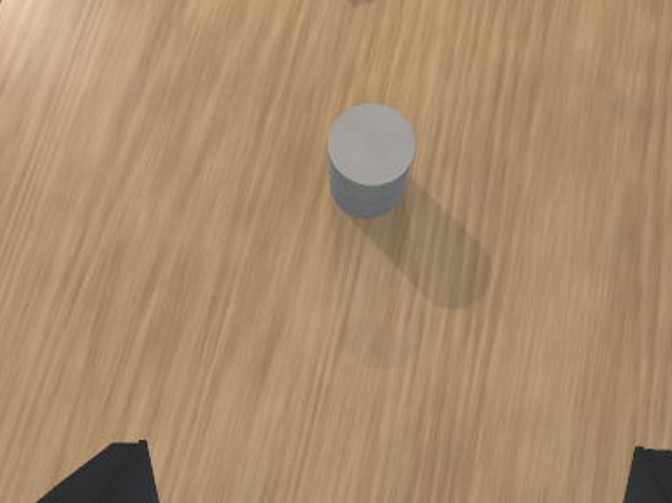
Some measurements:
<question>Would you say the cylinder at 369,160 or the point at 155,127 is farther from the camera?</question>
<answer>the point at 155,127</answer>
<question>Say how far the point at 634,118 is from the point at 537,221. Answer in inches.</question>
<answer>2.7 inches</answer>
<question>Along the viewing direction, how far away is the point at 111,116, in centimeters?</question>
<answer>27.8 centimeters</answer>
